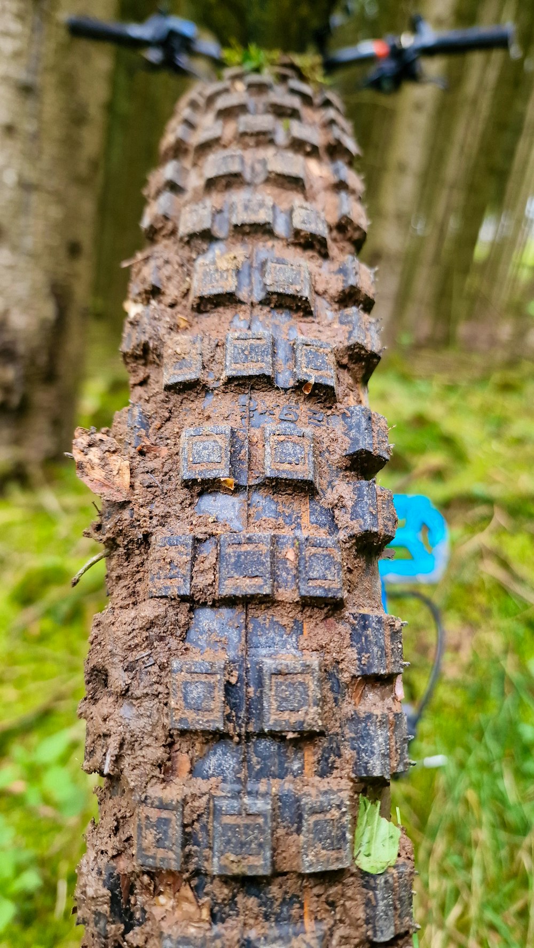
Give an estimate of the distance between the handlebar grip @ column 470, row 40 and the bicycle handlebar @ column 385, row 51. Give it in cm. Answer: 12.8 cm
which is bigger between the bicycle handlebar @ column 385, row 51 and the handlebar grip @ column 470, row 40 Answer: the bicycle handlebar
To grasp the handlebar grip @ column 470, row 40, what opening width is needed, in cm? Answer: 3.2 cm
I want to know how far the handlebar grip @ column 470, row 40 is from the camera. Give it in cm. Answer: 109.5 cm
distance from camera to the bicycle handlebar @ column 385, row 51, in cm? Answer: 110.9 cm
